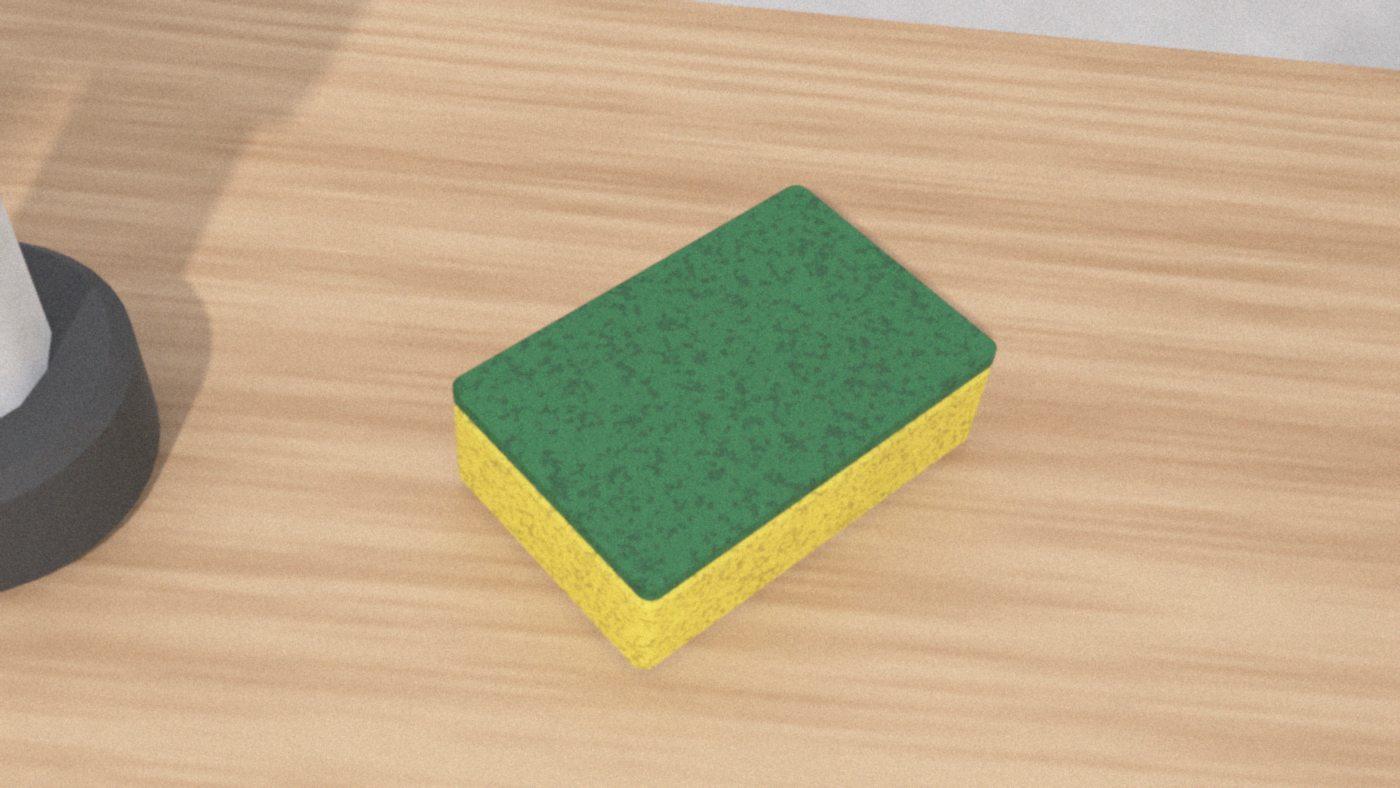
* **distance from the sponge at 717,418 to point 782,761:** 7.0 cm
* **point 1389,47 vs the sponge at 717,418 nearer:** the sponge at 717,418
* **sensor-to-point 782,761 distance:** 31.3 cm
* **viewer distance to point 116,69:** 42.7 cm
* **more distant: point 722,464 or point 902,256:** point 902,256
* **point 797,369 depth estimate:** 33.4 cm
